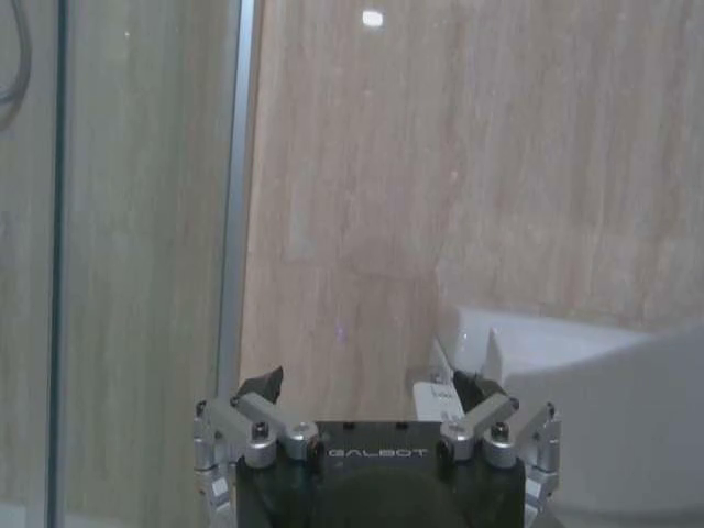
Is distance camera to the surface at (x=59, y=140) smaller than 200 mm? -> No.
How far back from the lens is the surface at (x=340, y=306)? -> About 641 mm.
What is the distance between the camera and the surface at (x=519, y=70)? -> About 636 mm.
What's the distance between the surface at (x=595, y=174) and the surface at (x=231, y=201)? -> About 664 mm.
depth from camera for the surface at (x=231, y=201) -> About 632 mm.
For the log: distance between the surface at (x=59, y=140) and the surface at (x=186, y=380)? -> About 469 mm.
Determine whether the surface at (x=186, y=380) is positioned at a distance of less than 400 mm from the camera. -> No.
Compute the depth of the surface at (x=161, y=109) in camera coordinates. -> About 655 mm.
